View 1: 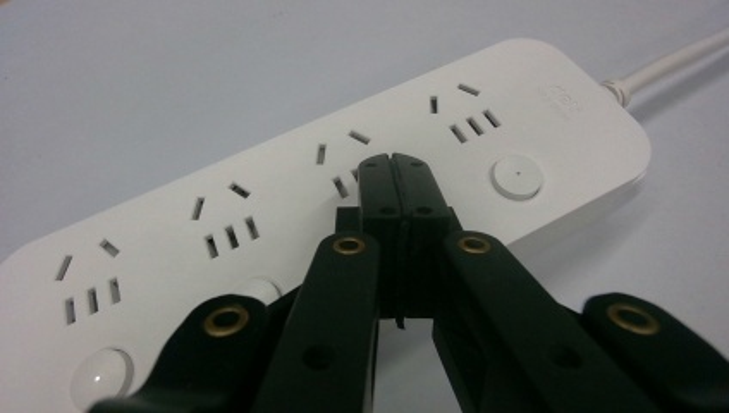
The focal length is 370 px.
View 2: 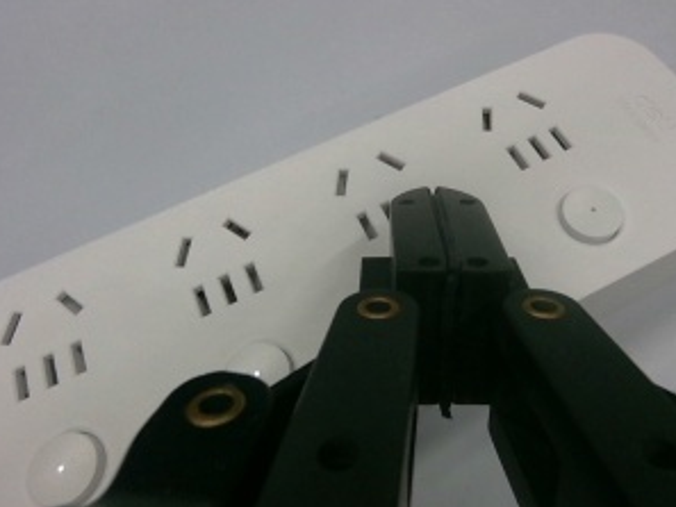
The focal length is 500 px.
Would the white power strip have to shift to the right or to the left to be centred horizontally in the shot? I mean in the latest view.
left
